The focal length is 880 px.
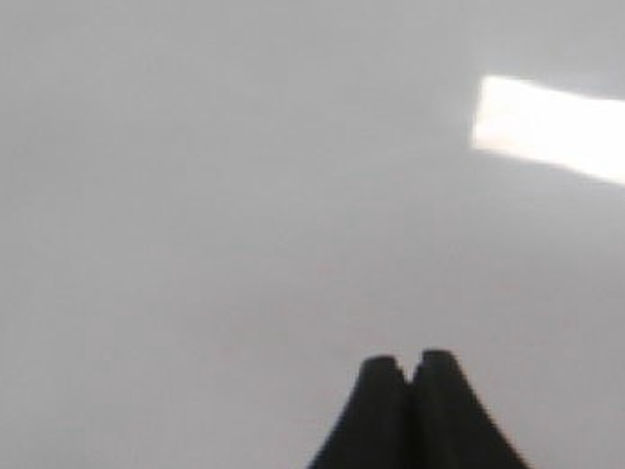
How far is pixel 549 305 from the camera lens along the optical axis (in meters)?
0.184

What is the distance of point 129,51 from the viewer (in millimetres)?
231

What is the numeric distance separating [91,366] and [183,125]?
0.060 m

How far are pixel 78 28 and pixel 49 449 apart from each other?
0.106 m

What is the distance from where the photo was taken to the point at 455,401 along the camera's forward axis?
98 millimetres

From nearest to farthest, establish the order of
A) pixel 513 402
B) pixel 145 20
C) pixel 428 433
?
pixel 428 433, pixel 513 402, pixel 145 20

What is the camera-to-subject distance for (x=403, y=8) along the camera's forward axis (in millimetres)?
216

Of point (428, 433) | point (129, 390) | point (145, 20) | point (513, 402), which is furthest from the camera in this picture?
point (145, 20)

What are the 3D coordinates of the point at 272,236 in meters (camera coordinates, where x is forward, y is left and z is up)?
(0.205, 0.009, 0.000)

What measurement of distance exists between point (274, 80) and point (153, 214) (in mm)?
43

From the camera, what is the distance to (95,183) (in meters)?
0.221

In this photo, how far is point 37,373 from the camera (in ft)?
0.689

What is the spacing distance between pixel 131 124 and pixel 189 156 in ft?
0.060

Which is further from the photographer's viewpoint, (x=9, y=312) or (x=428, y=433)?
(x=9, y=312)

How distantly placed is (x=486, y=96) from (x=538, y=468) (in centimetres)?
8.3

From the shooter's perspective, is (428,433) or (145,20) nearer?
(428,433)

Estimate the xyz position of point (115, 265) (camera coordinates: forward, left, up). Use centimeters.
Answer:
(21.3, 4.5, -0.7)

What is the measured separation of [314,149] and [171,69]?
45mm

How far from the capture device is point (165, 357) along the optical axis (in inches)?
7.97

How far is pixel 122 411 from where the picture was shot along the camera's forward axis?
0.664 ft

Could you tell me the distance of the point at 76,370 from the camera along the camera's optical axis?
208mm

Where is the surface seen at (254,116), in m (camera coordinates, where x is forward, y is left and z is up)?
(0.216, 0.014, 0.029)
